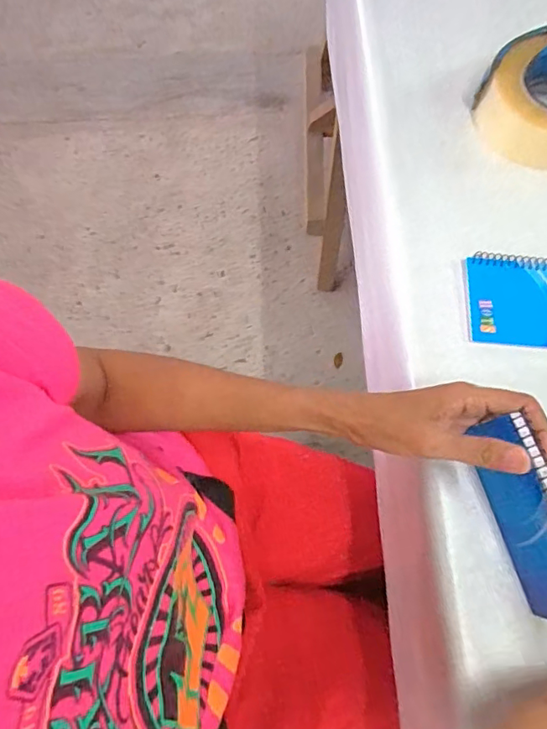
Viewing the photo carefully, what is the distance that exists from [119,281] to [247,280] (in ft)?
1.12

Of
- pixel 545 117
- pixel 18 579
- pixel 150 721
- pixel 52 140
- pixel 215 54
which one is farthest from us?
pixel 215 54

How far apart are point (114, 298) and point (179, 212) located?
303mm

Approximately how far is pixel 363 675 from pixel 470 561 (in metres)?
0.26

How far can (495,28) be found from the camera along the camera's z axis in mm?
503

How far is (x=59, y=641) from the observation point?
21.9 cm

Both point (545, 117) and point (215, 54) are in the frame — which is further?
point (215, 54)

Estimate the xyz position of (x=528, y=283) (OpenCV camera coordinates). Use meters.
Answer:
(0.225, -0.079, 0.449)

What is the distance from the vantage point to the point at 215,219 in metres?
1.31

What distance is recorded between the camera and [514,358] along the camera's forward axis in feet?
1.43

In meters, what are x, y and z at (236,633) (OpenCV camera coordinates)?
(-0.033, 0.201, 0.406)

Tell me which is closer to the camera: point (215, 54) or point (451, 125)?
point (451, 125)

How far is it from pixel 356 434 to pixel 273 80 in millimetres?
1366

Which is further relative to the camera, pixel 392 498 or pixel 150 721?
pixel 392 498

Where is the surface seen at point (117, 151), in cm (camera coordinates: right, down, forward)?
(-45.8, -62.7, 130.2)

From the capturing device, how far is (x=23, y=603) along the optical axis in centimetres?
20.4

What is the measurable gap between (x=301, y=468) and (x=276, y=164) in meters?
0.97

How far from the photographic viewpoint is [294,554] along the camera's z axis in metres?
0.57

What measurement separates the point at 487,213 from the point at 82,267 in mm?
1070

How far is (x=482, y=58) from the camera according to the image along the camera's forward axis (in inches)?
19.62

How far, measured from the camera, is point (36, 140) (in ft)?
4.21

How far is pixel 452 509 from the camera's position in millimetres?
404

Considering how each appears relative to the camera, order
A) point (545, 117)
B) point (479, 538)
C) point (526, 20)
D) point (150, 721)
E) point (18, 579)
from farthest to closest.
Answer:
1. point (526, 20)
2. point (545, 117)
3. point (479, 538)
4. point (150, 721)
5. point (18, 579)
